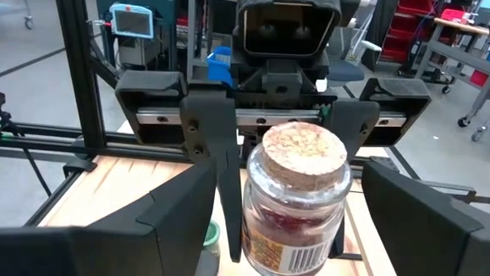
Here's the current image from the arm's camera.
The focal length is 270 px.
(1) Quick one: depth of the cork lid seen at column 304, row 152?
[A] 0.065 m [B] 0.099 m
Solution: [B] 0.099 m
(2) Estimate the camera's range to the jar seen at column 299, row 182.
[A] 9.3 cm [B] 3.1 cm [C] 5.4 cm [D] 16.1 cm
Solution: [A] 9.3 cm
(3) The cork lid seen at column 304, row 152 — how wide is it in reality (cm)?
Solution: 3.0 cm
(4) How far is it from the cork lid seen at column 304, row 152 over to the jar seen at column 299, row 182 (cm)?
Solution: 1.1 cm
